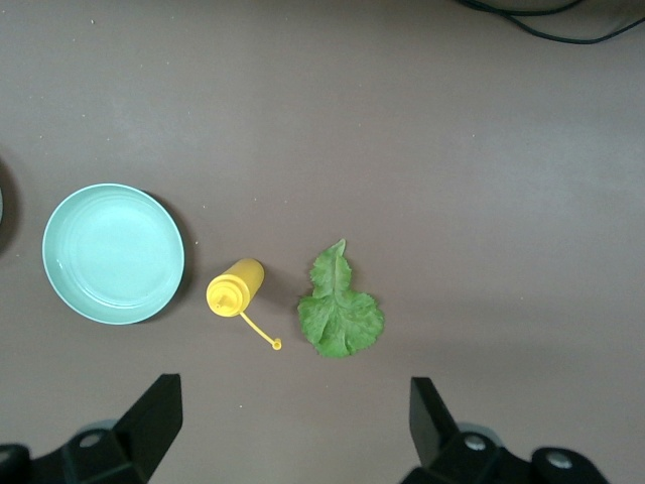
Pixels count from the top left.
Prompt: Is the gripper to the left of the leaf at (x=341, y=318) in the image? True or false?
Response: True.

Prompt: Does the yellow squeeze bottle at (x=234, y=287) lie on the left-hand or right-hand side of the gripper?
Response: Left.

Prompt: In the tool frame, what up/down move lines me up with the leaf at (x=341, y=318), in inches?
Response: Down by 3.6 inches.

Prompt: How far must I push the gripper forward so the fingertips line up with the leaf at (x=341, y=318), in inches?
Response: About 15.3 inches.

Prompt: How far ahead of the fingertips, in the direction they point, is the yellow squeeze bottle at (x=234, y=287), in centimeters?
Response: About 25.4 centimeters.

